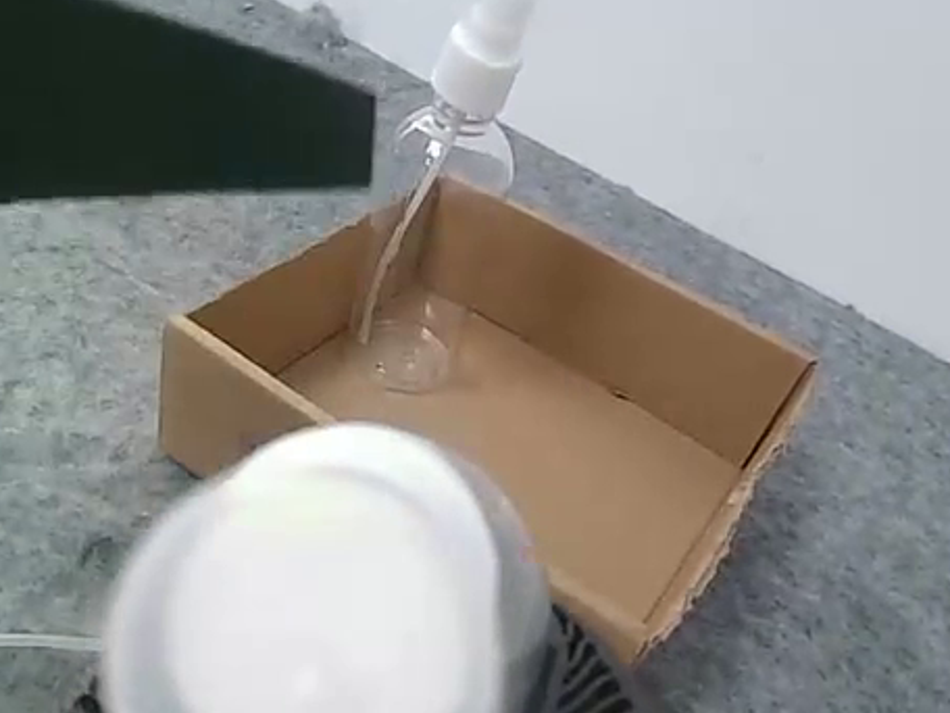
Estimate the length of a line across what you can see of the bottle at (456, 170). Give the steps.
True span ≈ 4.0 cm
Edges: (395, 153), (509, 186)
Span in the image = √((509 - 395)² + (186 - 153)²) = 119 px
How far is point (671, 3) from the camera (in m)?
0.438
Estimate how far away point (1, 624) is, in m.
0.244
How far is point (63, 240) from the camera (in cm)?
35.7
